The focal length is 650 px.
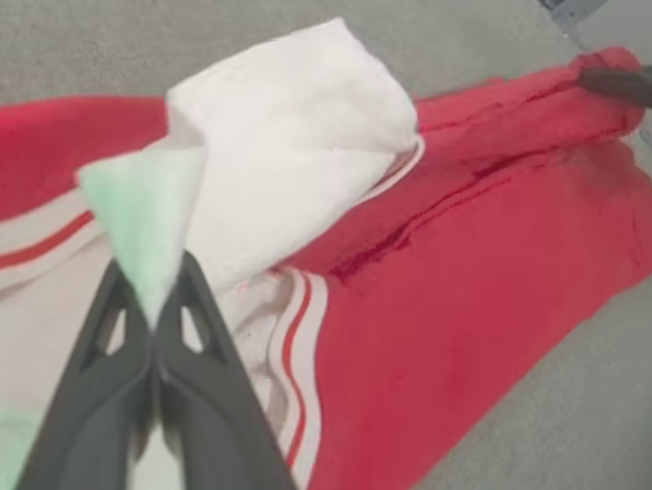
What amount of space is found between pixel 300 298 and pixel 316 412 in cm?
3.8

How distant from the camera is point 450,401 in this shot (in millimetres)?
280

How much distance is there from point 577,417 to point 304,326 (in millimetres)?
164

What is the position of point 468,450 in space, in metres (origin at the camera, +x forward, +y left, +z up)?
(0.279, -0.052, -0.077)

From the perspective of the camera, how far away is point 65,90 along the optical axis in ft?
0.71

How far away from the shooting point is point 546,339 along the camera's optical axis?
1.139 feet

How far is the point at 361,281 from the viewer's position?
10.71 inches

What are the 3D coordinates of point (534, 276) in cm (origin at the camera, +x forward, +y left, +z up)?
(35.8, -10.1, -1.3)

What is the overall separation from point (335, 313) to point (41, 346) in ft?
0.38

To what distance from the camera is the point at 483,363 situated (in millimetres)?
304

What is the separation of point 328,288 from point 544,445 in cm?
12.5

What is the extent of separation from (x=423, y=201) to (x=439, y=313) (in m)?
0.06

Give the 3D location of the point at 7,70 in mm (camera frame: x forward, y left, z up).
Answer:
(204, 110, 61)

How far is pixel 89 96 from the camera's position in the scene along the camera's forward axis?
8.30 inches

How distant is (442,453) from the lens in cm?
26.8

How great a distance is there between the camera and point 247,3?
0.32m

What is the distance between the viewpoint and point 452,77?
422 millimetres

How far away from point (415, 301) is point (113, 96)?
0.15 m
